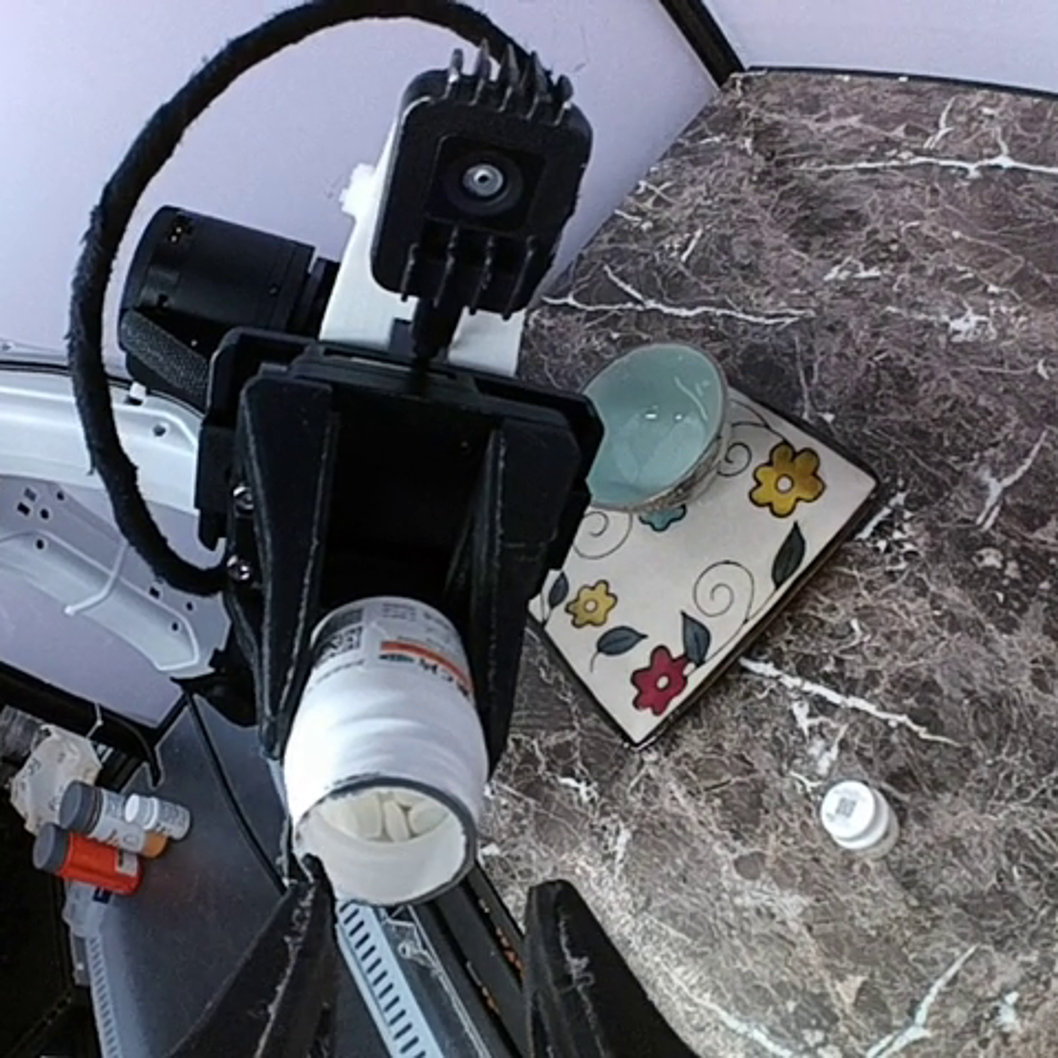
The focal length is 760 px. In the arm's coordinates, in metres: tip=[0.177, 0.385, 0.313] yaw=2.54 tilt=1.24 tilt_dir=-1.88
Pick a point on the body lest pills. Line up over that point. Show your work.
Body lest pills: at (382, 823)
Spot straight below the gripper: (859, 956)
Gap right in the image ≈ -0.003 m
Gap up in the image ≈ 0.012 m
Image right, in the arm's axes = (cos(yaw), sin(yaw)) = (cos(2.54), sin(2.54)) = (-0.824, 0.566)
Image up, in the arm's axes = (-sin(yaw), cos(yaw)) = (-0.566, -0.824)
Move = gap right × image right + gap up × image up = -0.003 × (-0.824, 0.566) + 0.012 × (-0.566, -0.824) = (-0.004, -0.012) m
New position = tip + move = (0.177, 0.385) + (-0.004, -0.012) = (0.173, 0.373) m
Distance to move = √((-0.004)² + (-0.012)²) = 0.013 m
Lined up before the move (within 0.02 m)? 0.013 < 0.02, so yes
